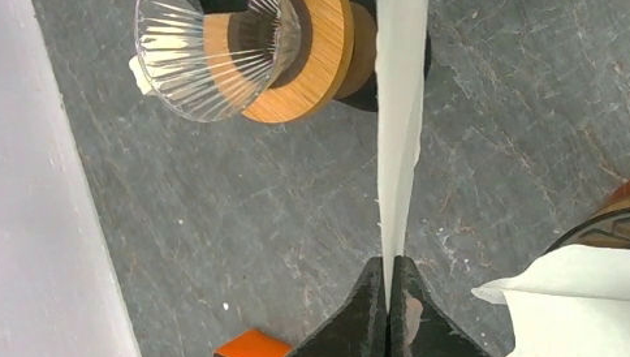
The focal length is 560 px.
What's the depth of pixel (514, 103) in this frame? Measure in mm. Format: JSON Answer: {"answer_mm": 395}
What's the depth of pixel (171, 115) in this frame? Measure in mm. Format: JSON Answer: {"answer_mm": 589}
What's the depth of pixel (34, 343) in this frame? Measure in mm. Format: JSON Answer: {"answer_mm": 615}
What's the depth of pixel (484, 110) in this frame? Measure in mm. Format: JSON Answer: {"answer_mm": 409}
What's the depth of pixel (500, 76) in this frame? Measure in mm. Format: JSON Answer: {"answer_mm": 399}
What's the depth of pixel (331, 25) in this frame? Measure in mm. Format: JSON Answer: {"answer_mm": 309}
